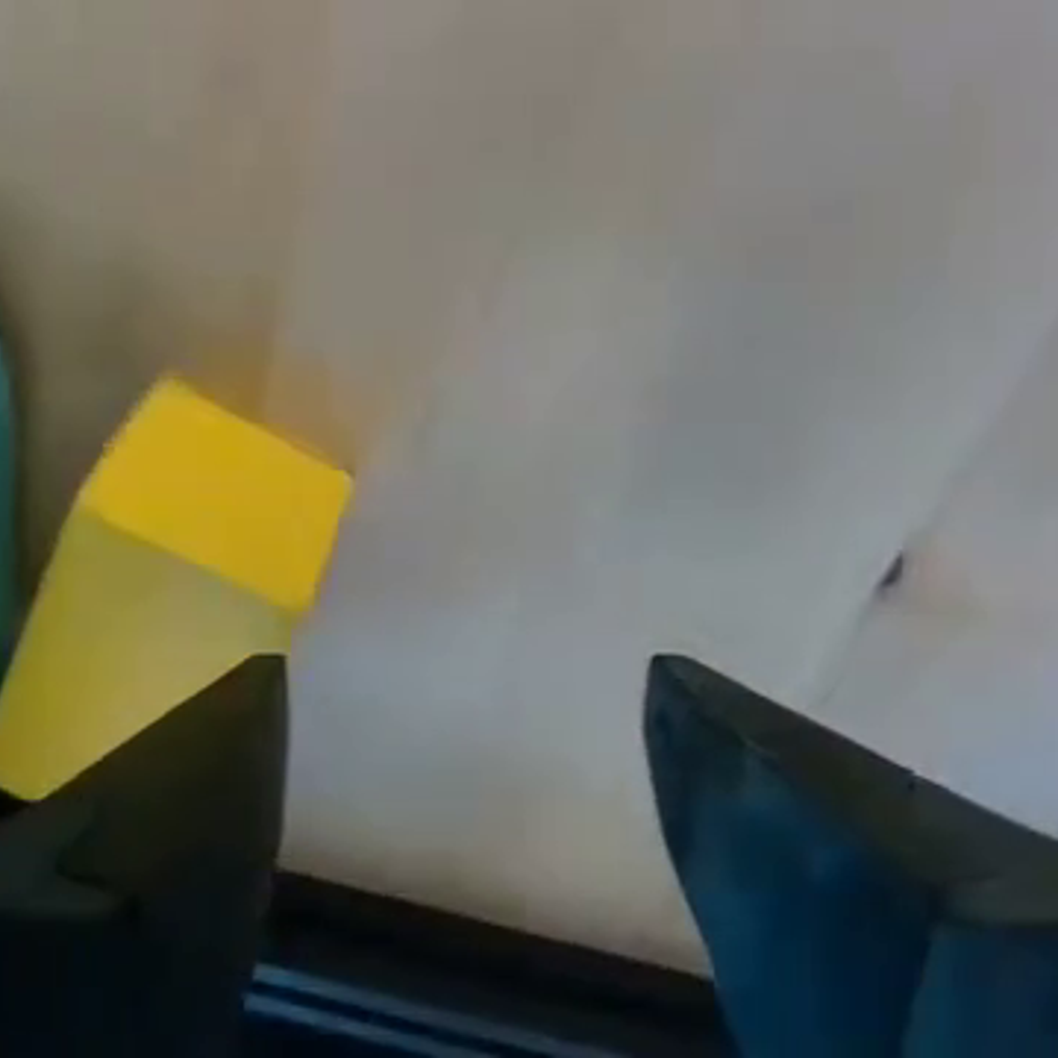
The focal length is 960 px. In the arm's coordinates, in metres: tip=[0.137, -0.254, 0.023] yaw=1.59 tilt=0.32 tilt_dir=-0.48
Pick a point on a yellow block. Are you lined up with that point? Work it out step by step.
Yellow block: pixel (157, 624)
Where the gripper would land: (502, 512)
Error right in the picture ~ -0.040 m
Error up in the picture ~ 0.004 m
Picture right, in the arm's axes = (cos(yaw), sin(yaw)) = (cos(1.59), sin(1.59)) = (-0.019, 1.000)
Picture up, in the arm's axes = (-sin(yaw), cos(yaw)) = (-1.000, -0.019)
Move = error right * picture right + error up * picture up = -0.040 * (-0.019, 1.000) + 0.004 * (-1.000, -0.019) = (-0.003, -0.040) m
Target = tip + move = (0.137, -0.254) + (-0.003, -0.040) = (0.134, -0.294) m
Distance to move = sqrt((-0.003)**2 + (-0.040)**2) = 0.040 m
Lined up (within 0.02 m)? 0.040 >= 0.02, so no
